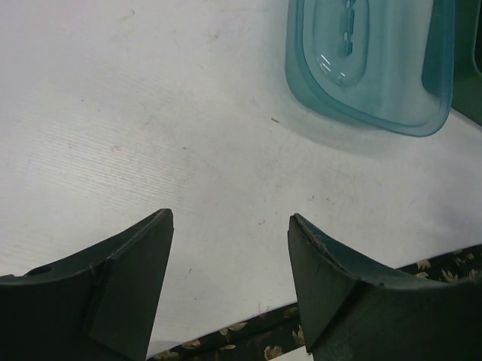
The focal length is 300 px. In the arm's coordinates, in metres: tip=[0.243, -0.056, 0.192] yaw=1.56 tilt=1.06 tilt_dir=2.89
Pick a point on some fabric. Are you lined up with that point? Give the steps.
Fabric: at (269, 335)
Spot straight below the gripper: (169, 218)
Error right in the image ≈ 0.120 m
Error up in the image ≈ -0.134 m
Image right, in the arm's axes = (cos(yaw), sin(yaw)) = (cos(1.56), sin(1.56)) = (0.011, 1.000)
Image up, in the arm's axes = (-sin(yaw), cos(yaw)) = (-1.000, 0.011)
Move = error right * image right + error up * image up = 0.120 * (0.011, 1.000) + (-0.134) * (-1.000, 0.011) = (0.135, 0.119) m
Target = tip + move = (0.243, -0.056) + (0.135, 0.119) = (0.378, 0.063) m
Length of the move = sqrt(0.135^2 + 0.119^2) = 0.180 m
Lined up (within 0.02 m)? 0.180 >= 0.02, so no
